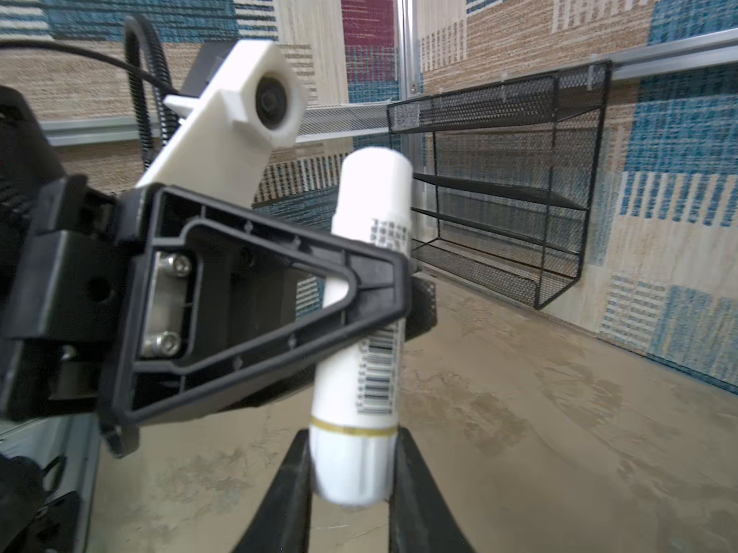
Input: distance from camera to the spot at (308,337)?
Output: 8.0 cm
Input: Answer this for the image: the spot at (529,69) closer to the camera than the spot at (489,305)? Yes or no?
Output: yes
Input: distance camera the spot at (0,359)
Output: 7.3 cm
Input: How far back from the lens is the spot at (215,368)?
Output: 8.0 cm
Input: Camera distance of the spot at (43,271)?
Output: 7.7 cm
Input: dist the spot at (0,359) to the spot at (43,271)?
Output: 2.2 cm
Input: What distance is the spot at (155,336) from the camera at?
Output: 8.2 cm
